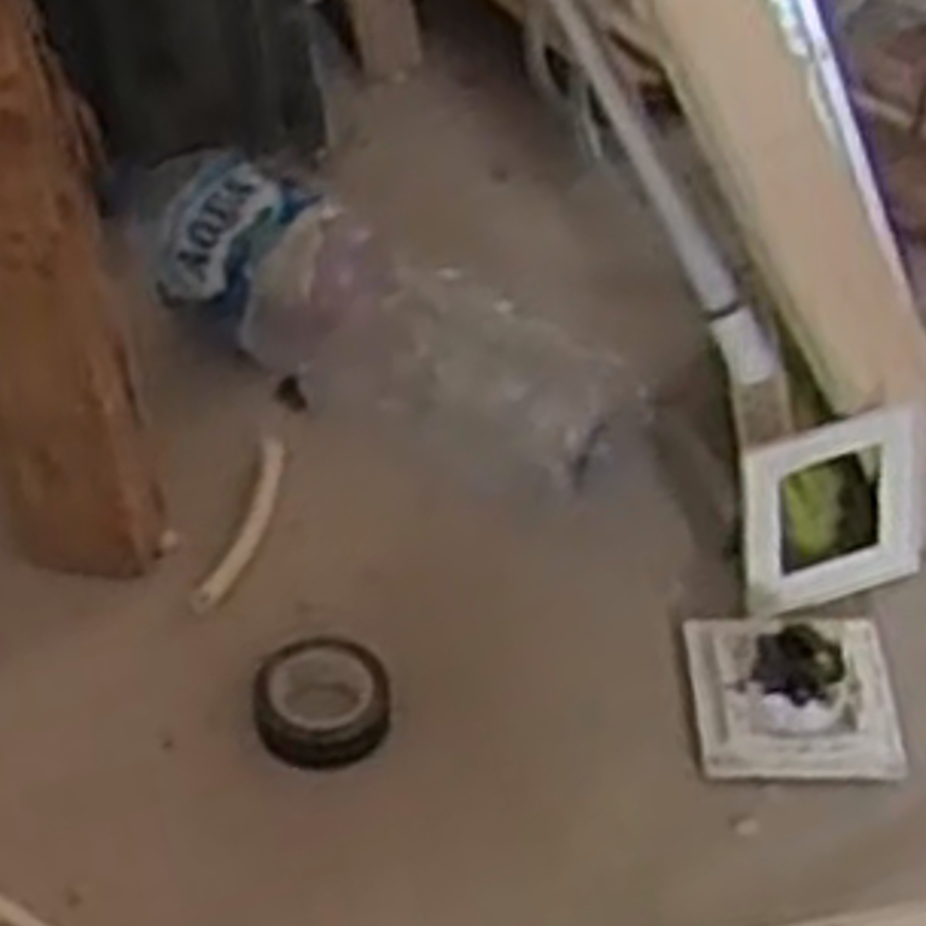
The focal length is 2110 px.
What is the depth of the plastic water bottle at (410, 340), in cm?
102.6
